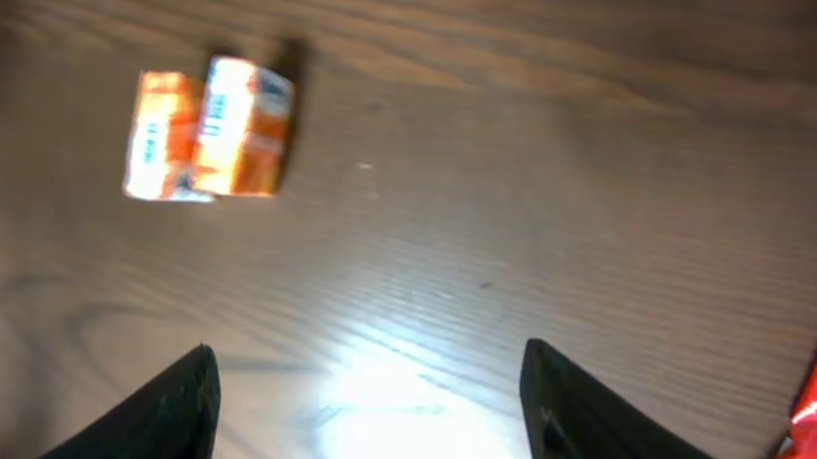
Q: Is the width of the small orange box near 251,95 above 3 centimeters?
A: Yep.
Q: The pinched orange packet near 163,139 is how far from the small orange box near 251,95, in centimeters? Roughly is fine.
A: About 6 centimeters.
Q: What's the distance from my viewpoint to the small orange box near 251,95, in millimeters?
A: About 252 millimeters.
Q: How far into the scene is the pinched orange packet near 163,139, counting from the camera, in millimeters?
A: About 269 millimeters.
